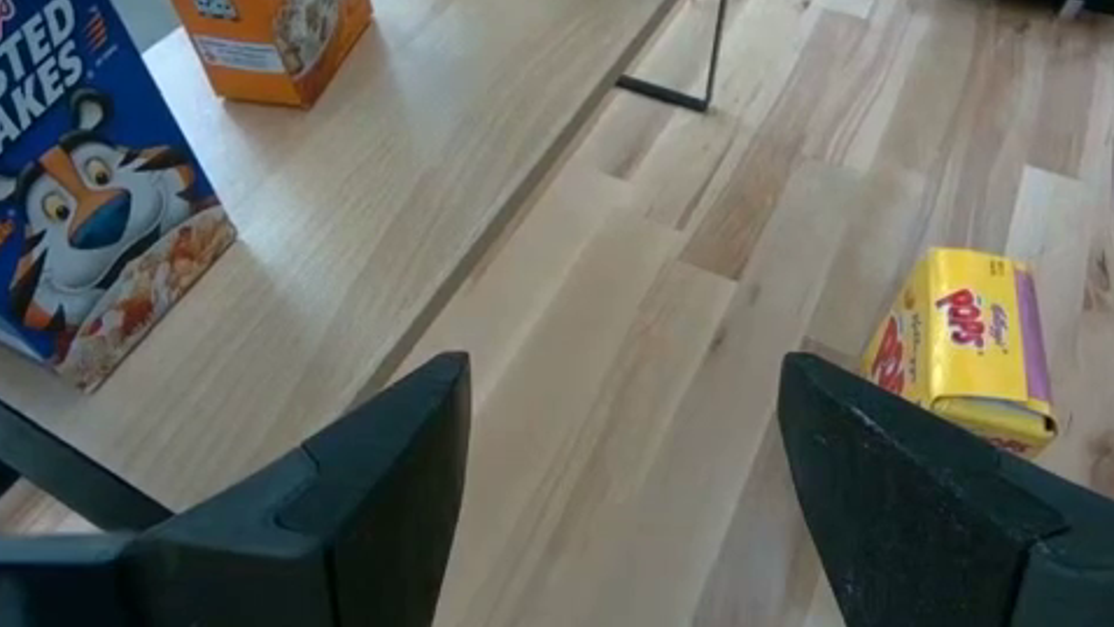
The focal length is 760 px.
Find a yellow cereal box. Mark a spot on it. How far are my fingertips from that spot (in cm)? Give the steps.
Where the fingertips would meet: pixel (636, 390), depth ≈ 11.0 cm
Yellow cereal box: pixel (952, 355), depth ≈ 26.0 cm
Forward = object depth - fingertip depth = 26.0 - 11.0 = 15.0 cm
Right of the fingertips ≈ 12.4 cm
Down from the fingertips ≈ 1.5 cm
Straight-line distance = √(forward² + right² + down²) = √(15.0² + 12.4² + 1.5²) = 19.5 cm
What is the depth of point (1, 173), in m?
0.185
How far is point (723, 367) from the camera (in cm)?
40.4
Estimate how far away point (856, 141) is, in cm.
50.9
